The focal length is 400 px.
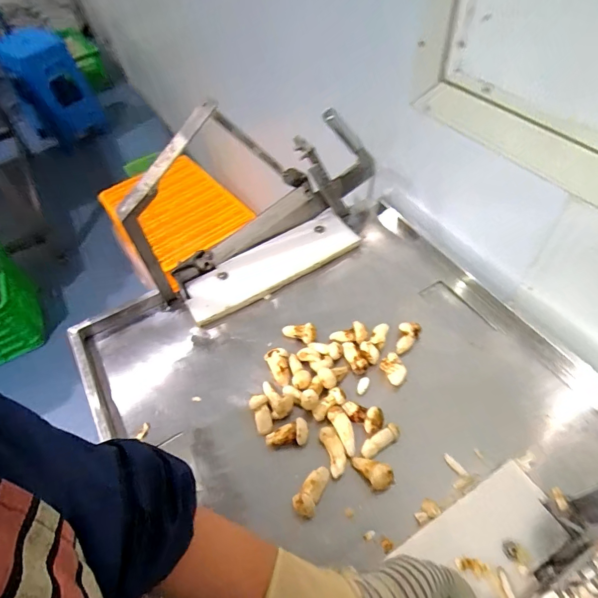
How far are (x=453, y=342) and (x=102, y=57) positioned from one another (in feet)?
8.24

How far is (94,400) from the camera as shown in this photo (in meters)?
0.56

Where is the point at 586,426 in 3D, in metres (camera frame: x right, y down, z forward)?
(0.361, 0.160, 0.499)

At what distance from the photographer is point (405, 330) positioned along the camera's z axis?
1.950ft

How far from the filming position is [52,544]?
0.647 ft

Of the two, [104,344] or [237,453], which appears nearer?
[237,453]

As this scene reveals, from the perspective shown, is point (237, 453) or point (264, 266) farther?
point (264, 266)

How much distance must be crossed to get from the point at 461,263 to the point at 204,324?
1.489 ft

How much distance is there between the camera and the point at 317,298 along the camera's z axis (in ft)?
2.14

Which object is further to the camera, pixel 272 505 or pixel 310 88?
pixel 310 88

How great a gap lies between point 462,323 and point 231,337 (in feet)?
1.18

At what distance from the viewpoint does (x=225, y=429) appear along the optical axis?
533 mm

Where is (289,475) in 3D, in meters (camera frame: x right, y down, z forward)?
(-0.012, 0.220, 0.494)

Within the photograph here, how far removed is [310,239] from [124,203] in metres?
0.32

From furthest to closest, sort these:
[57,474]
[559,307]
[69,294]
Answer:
[69,294] > [559,307] > [57,474]

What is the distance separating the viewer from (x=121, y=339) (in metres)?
0.63

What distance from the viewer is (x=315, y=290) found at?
66.4cm

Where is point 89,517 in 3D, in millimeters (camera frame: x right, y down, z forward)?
(-133, 139, 253)

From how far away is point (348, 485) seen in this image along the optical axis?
490mm

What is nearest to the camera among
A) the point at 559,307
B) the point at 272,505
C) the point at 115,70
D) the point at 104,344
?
the point at 272,505

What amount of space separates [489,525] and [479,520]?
0.01m

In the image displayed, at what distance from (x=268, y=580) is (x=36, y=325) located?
4.838ft

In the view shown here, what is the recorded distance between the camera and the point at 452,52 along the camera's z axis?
510 millimetres
